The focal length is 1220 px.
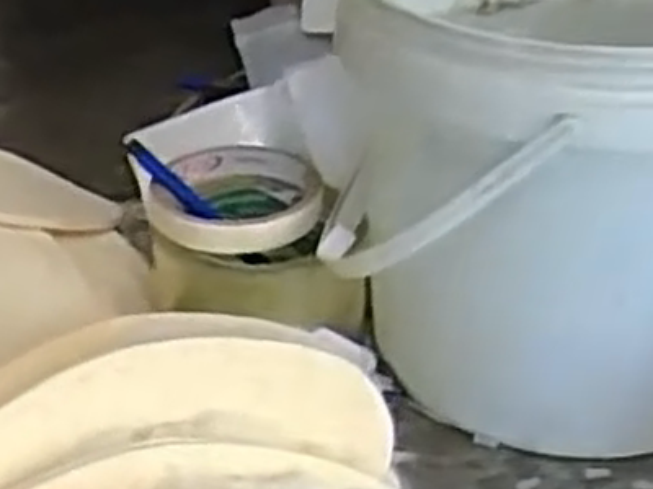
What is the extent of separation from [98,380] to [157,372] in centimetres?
2.3

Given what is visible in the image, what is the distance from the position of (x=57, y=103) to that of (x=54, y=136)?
0.050 meters

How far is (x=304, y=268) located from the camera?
57.2cm

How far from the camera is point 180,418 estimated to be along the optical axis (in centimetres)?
46.0

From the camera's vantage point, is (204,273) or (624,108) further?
(204,273)

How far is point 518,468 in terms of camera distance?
548mm

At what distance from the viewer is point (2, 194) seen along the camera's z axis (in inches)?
26.99

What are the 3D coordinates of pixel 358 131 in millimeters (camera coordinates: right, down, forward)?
(16, -58, 624)

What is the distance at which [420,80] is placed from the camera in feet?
1.592

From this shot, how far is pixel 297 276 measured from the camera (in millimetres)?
572

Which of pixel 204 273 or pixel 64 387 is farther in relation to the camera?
pixel 204 273

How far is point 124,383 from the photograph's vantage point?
461 mm

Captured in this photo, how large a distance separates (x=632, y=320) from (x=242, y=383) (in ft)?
0.539

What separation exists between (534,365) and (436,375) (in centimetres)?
4.8

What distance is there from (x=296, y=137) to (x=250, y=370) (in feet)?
0.672

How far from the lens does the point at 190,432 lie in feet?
1.498

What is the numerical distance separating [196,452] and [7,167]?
13.60 inches

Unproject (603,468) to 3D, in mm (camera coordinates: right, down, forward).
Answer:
(118, 97, 550)

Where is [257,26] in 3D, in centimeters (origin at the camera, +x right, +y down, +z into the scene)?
(-4.2, -13.4, 74.5)

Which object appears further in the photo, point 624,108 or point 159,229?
point 159,229

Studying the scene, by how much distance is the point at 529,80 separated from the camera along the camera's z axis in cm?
45.5
